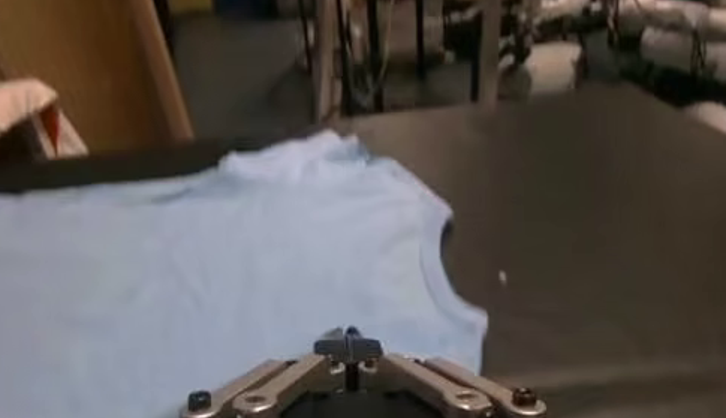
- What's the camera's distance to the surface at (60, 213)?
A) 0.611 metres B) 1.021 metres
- A
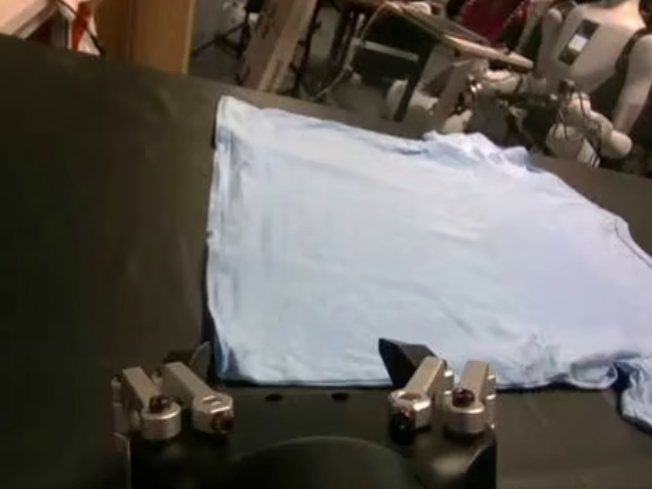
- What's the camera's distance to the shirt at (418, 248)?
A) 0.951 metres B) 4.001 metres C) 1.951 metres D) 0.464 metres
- D
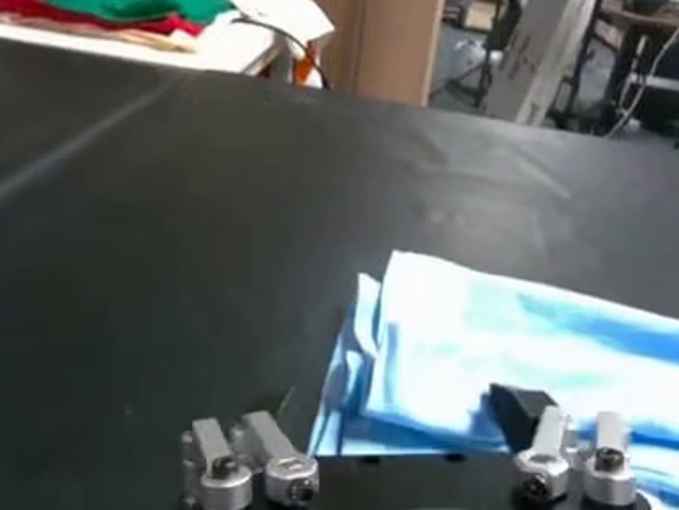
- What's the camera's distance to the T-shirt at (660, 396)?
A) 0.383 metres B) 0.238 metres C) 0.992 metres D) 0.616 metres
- B
